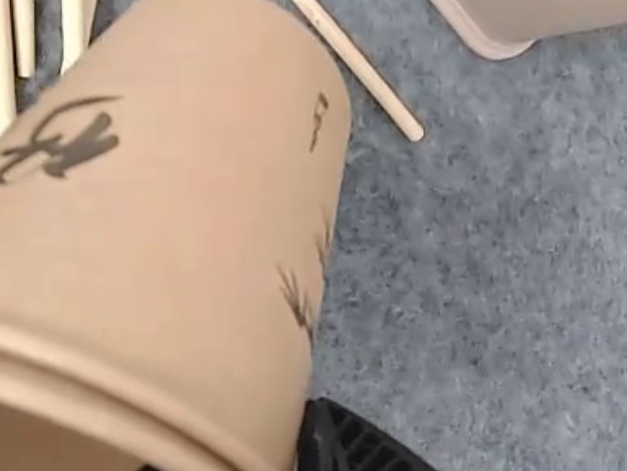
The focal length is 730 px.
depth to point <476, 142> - 10.1 inches.
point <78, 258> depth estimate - 3.8 inches.
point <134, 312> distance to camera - 3.7 inches.
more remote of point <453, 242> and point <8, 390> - Point <453, 242>.
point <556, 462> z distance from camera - 11.2 inches.
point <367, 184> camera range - 9.7 inches.
